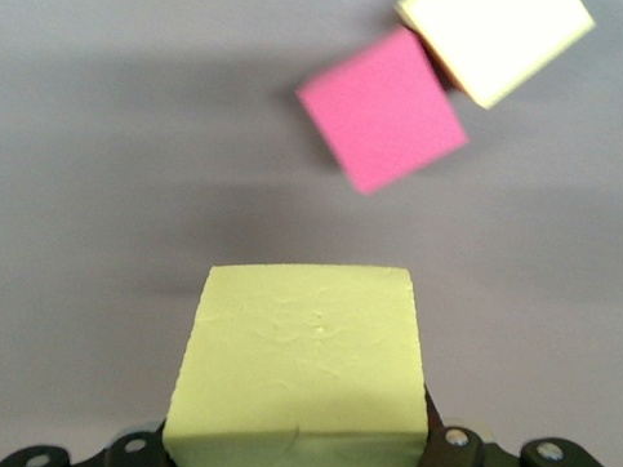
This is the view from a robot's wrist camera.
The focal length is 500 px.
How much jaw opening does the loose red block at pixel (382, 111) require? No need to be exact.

That'd be about 6 centimeters.

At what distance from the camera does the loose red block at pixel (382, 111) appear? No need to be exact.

I'd estimate 24 centimeters.

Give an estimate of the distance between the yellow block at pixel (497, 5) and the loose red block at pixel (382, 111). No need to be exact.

~7 centimeters

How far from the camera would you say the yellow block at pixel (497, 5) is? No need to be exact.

Somewhere near 22 centimeters.

